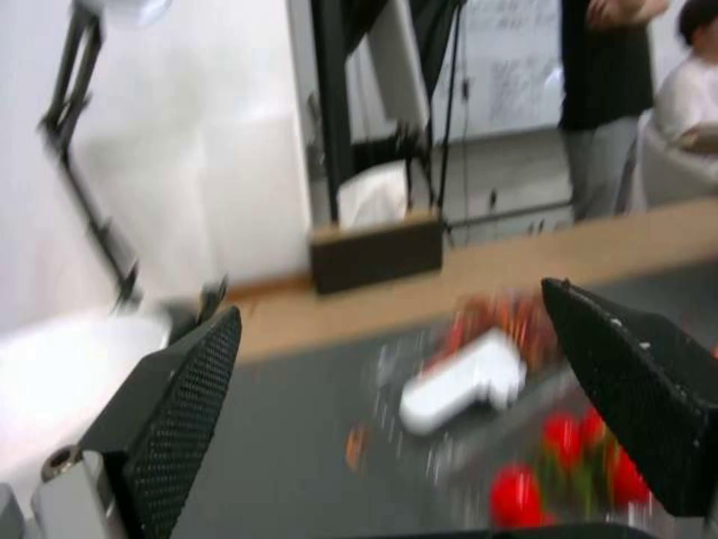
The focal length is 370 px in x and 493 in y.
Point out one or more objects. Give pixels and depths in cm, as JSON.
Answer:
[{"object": "utensil", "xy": [460, 379], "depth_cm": 33.1}]

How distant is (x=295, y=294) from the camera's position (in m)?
0.643

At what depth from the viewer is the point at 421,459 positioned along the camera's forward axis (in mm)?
298

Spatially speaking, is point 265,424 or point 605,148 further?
point 605,148

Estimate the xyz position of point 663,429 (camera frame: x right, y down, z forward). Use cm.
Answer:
(6.3, 2.4, 7.4)

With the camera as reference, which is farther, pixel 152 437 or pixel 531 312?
pixel 531 312

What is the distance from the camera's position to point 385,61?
131.3 centimetres

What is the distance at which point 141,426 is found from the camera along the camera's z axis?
0.240ft

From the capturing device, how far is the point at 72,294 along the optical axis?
66.4cm

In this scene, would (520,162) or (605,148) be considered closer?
(605,148)

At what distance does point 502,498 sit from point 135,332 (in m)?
0.350

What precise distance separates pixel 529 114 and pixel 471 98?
0.407 meters

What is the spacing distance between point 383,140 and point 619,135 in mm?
1349

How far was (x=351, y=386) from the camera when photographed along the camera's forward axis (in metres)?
0.394

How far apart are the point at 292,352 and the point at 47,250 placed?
51.0 cm

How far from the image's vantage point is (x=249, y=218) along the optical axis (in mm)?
639

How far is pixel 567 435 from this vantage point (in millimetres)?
264

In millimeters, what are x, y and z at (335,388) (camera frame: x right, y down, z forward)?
(-25, 94, 396)
